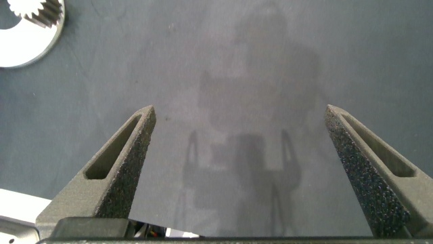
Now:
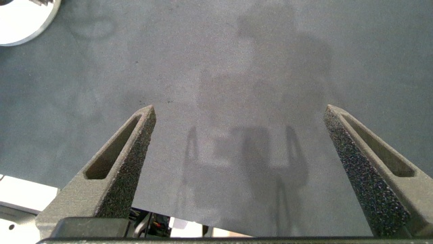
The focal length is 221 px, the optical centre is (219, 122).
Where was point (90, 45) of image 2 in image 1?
[92, 66]
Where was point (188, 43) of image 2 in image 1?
[184, 63]
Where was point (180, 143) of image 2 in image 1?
[178, 157]
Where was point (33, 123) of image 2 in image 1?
[36, 140]
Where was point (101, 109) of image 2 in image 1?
[102, 126]
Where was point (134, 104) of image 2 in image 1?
hidden
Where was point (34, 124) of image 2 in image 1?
[38, 141]
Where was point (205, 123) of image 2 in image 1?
[201, 138]
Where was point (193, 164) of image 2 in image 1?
[191, 177]
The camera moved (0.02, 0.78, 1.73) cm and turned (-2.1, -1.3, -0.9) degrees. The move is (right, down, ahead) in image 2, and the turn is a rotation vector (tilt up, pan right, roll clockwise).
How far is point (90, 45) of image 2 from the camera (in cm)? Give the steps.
In image 1: (92, 66)
Lens distortion: small
Corrected for the turn = (92, 66) rotated by (2.1, 1.3, 0.9) degrees = (98, 56)
Shift in y = 56 - 45 = 11 px
Pixels from centre = 56 - 122 = -66 px
Depth = (focal length · move down - pixels from centre · move ahead) / shift = (221 · 0.78 - (-66) · 1.73) / 11 = (172.38 - (-114.18)) / 11 = 286.56 / 11 = 26.1 cm
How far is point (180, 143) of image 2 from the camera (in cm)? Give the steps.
In image 1: (178, 157)
Lens distortion: small
Corrected for the turn = (178, 157) rotated by (2.1, 1.3, 0.9) degrees = (183, 148)
Shift in y = 148 - 143 = 5 px, too small to triangulate
Depth by eye ≈ 24.4 cm
